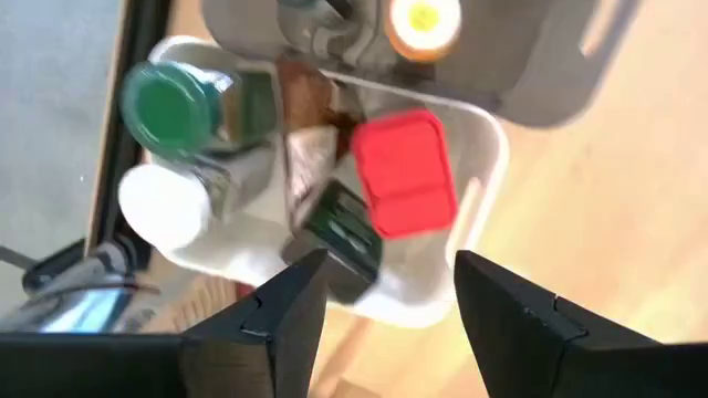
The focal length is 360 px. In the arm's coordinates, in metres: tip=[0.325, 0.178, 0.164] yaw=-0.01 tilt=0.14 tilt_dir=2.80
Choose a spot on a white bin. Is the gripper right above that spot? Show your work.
White bin: at (487, 166)
Going straight down, the gripper lands at: (397, 191)
Gap right in the picture ≈ 0.048 m
Gap up in the picture ≈ 0.011 m
Picture right, in the arm's axes = (cos(yaw), sin(yaw)) = (cos(-0.01), sin(-0.01)) = (1.000, -0.010)
Picture up, in the arm's axes = (-sin(yaw), cos(yaw)) = (0.010, 1.000)
Move = gap right · picture right + gap up · picture up = 0.048 · (1.000, -0.010) + 0.011 · (0.010, 1.000) = (0.048, 0.011) m
New position = tip + move = (0.325, 0.178) + (0.048, 0.011) = (0.373, 0.189) m
Distance to move = √(0.048² + 0.011²) = 0.049 m
Lined up (within 0.02 m)? 0.049 ≥ 0.02, so no
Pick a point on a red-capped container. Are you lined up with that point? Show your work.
Red-capped container: at (404, 170)
Going straight down, the gripper lands at: (397, 191)
Gap right in the picture ≈ 0.003 m
Gap up in the picture ≈ 0.011 m
Picture right, in the arm's axes = (cos(yaw), sin(yaw)) = (cos(-0.01), sin(-0.01)) = (1.000, -0.010)
Picture up, in the arm's axes = (-sin(yaw), cos(yaw)) = (0.010, 1.000)
Move = gap right · picture right + gap up · picture up = 0.003 · (1.000, -0.010) + 0.011 · (0.010, 1.000) = (0.003, 0.011) m
New position = tip + move = (0.325, 0.178) + (0.003, 0.011) = (0.328, 0.189) m
Distance to move = √(0.003² + 0.011²) = 0.011 m
Lined up (within 0.02 m)? 0.011 < 0.02, so yes
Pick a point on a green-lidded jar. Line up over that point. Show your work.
Green-lidded jar: at (172, 102)
Going straight down, the gripper lands at: (397, 191)
Gap right in the picture ≈ -0.102 m
Gap up in the picture ≈ 0.047 m
Picture right, in the arm's axes = (cos(yaw), sin(yaw)) = (cos(-0.01), sin(-0.01)) = (1.000, -0.010)
Picture up, in the arm's axes = (-sin(yaw), cos(yaw)) = (0.010, 1.000)
Move = gap right · picture right + gap up · picture up = -0.102 · (1.000, -0.010) + 0.047 · (0.010, 1.000) = (-0.102, 0.048) m
New position = tip + move = (0.325, 0.178) + (-0.102, 0.048) = (0.223, 0.226) m
Distance to move = √((-0.102)² + 0.048²) = 0.113 m
Lined up already (within 0.02 m)? 0.113 ≥ 0.02, so no
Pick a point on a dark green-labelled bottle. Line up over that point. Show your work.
Dark green-labelled bottle: at (345, 233)
Going straight down, the gripper lands at: (397, 191)
Gap right in the picture ≈ -0.032 m
Gap up in the picture ≈ -0.034 m
Picture right, in the arm's axes = (cos(yaw), sin(yaw)) = (cos(-0.01), sin(-0.01)) = (1.000, -0.010)
Picture up, in the arm's axes = (-sin(yaw), cos(yaw)) = (0.010, 1.000)
Move = gap right · picture right + gap up · picture up = -0.032 · (1.000, -0.010) + (-0.034) · (0.010, 1.000) = (-0.032, -0.034) m
New position = tip + move = (0.325, 0.178) + (-0.032, -0.034) = (0.293, 0.144) m
Distance to move = √((-0.032)² + (-0.034)²) = 0.047 m
Lined up already (within 0.02 m)? 0.047 ≥ 0.02, so no
